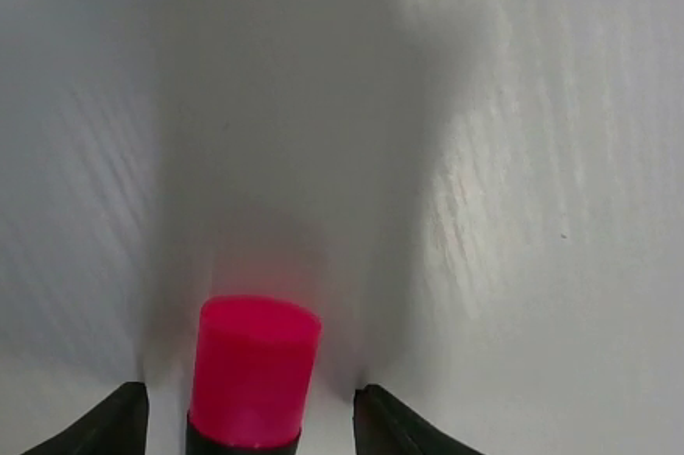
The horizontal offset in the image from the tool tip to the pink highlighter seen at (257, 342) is 0.2 cm right.
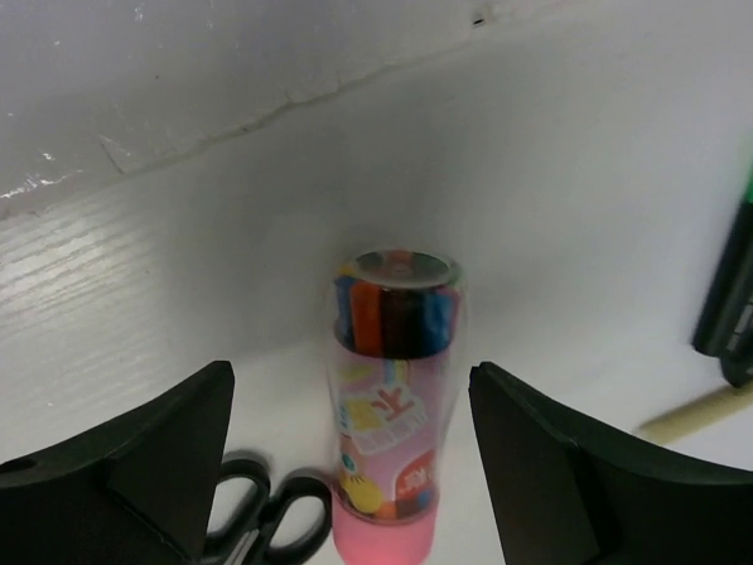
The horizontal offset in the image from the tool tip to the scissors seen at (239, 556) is 4.9 cm left.
